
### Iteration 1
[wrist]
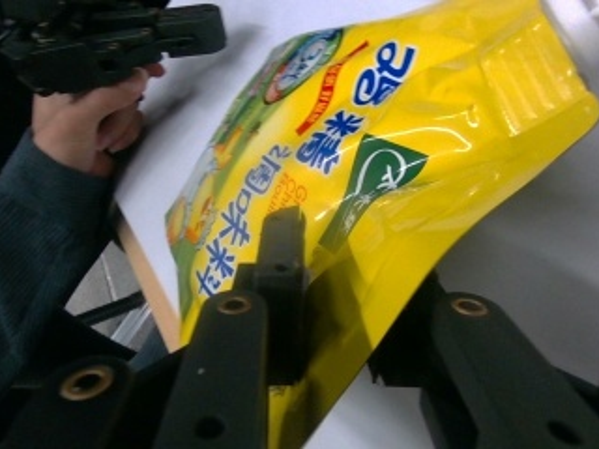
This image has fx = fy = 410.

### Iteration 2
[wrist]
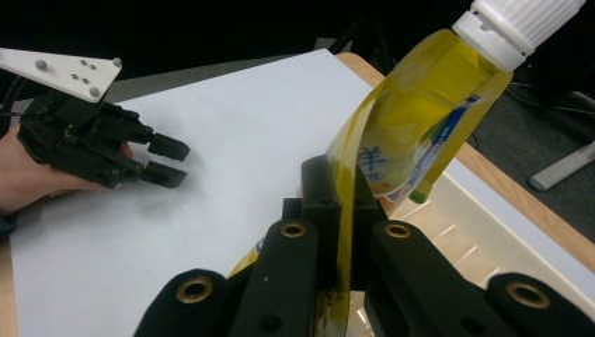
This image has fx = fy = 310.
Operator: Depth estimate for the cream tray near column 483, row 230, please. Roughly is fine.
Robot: Roughly 25cm from the viewpoint.
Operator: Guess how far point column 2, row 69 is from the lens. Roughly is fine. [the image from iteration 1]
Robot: Roughly 25cm.
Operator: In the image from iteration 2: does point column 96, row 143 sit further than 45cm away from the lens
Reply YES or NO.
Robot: NO.
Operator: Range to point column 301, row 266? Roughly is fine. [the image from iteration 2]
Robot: About 6cm.
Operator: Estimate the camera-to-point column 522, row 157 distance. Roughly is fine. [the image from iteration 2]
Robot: Approximately 145cm.
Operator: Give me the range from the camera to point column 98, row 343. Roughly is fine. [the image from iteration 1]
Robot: Roughly 42cm.
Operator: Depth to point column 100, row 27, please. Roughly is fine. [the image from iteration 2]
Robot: Point column 100, row 27 sits about 99cm away.
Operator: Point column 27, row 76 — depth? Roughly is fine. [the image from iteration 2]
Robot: 21cm or so.
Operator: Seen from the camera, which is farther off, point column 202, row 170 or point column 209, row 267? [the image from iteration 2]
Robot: Point column 202, row 170 sits farther back.
